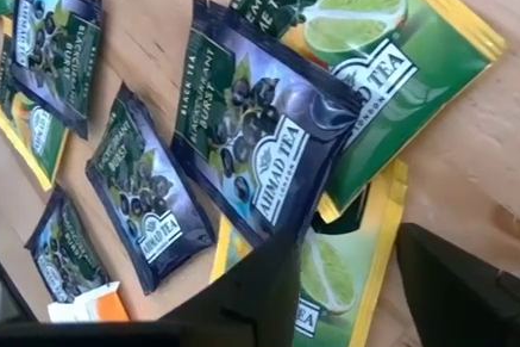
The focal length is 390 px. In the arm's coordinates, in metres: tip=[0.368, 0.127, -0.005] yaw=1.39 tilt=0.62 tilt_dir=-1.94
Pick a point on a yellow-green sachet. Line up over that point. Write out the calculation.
Yellow-green sachet: pixel (343, 272)
Going straight down, the gripper lands at: (356, 239)
Gap right in the image ≈ -0.002 m
Gap up in the image ≈ -0.008 m
Image right, in the arm's axes = (cos(yaw), sin(yaw)) = (cos(1.39), sin(1.39)) = (0.180, 0.984)
Image up, in the arm's axes = (-sin(yaw), cos(yaw)) = (-0.984, 0.180)
Move = gap right × image right + gap up × image up = -0.002 × (0.180, 0.984) + (-0.008) × (-0.984, 0.180) = (0.008, -0.003) m
Target = tip + move = (0.368, 0.127) + (0.008, -0.003) = (0.376, 0.124) m
Length of the move = √(0.008² + (-0.003)²) = 0.009 m
Already lined up (within 0.02 m)? 0.009 < 0.02, so yes
